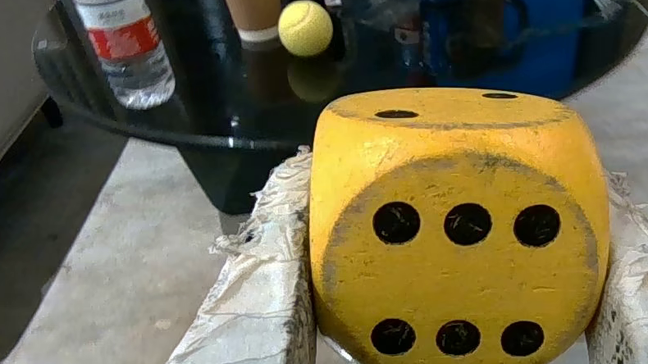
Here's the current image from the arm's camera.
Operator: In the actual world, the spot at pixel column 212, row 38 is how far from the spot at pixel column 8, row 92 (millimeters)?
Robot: 644 millimeters or so.
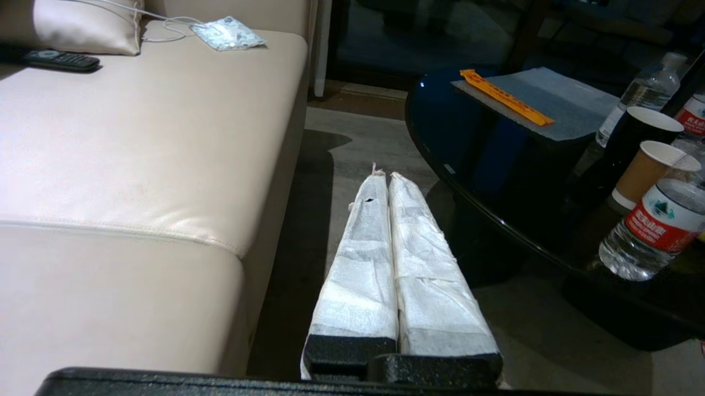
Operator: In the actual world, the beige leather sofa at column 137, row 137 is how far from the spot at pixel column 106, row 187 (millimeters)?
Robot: 116 millimeters or so.
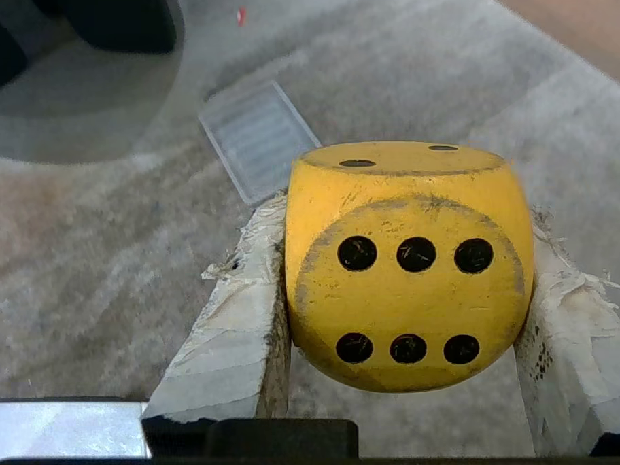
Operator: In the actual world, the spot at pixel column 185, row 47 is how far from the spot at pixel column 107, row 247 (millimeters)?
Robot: 541 millimeters or so.
